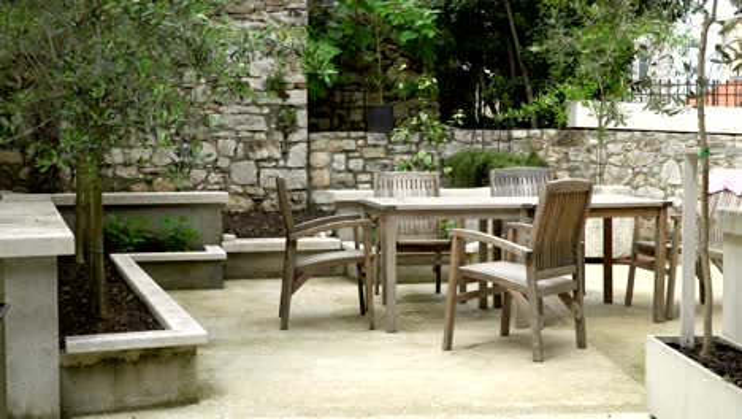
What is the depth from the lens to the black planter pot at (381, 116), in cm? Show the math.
Edge pixels: (380, 104), (380, 132)
Actual span parallel to the image plane ≈ 27.4 cm
Apparent span = 132 - 104 = 28 px
Focal length ≈ 1090 px
Distance = focal length · actual span / apparent span = 1090 · 27.4 / 28 = 1066.6 cm
